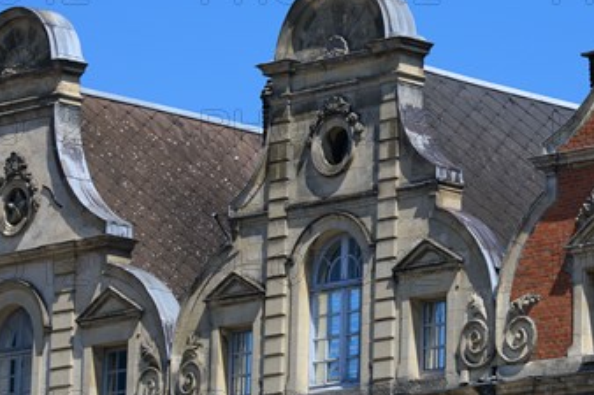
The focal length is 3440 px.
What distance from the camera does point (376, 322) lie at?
6131 cm

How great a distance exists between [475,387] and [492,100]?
874cm

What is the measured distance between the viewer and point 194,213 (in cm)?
6938

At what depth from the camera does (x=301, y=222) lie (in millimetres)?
63049

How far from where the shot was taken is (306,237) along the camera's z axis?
206 ft

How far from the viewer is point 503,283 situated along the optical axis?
5926cm

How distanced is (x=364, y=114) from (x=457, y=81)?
4.07 m

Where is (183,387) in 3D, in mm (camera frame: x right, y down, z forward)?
(-2115, 3542, 64337)

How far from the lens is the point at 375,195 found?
6177 cm

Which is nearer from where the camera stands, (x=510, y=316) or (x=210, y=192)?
(x=510, y=316)

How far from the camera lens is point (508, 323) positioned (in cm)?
5917

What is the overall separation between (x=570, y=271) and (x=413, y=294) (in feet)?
11.8

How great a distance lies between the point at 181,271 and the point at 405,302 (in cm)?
786

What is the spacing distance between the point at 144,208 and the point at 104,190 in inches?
36.6

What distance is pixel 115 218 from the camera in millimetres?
66535

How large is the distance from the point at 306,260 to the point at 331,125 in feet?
8.24

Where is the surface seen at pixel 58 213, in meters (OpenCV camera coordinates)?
(-4.64, 0.31, 67.25)

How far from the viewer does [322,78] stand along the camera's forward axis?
207 ft

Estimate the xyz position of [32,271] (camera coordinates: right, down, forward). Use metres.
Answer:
(-5.18, 1.44, 67.52)
